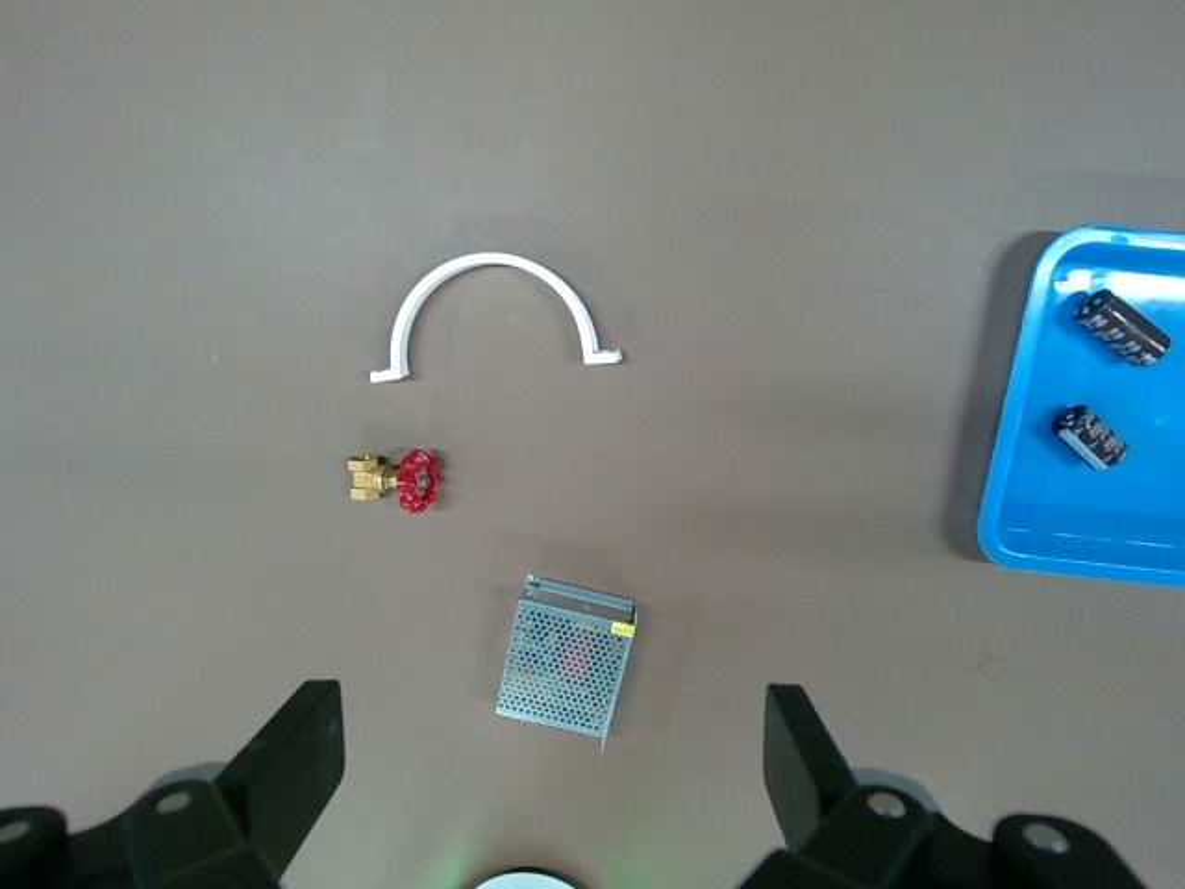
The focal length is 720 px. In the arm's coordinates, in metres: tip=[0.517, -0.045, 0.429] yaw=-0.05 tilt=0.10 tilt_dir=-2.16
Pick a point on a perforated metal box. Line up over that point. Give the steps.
Perforated metal box: pixel (574, 630)
Spot straight below the gripper: (613, 434)
Offset right in the image ~ -0.035 m
Offset up in the image ~ -0.159 m
Image right, in the arm's axes = (cos(yaw), sin(yaw)) = (cos(-0.05), sin(-0.05)) = (0.999, -0.050)
Image up, in the arm's axes = (-sin(yaw), cos(yaw)) = (0.050, 0.999)
Move = offset right * image right + offset up * image up = -0.035 * (0.999, -0.050) + (-0.159) * (0.050, 0.999) = (-0.043, -0.157) m
New position = tip + move = (0.517, -0.045) + (-0.043, -0.157) = (0.474, -0.202) m
Length of the move = sqrt((-0.043)**2 + (-0.157)**2) = 0.163 m
Lined up before the move (within 0.02 m)? 0.163 >= 0.02, so no
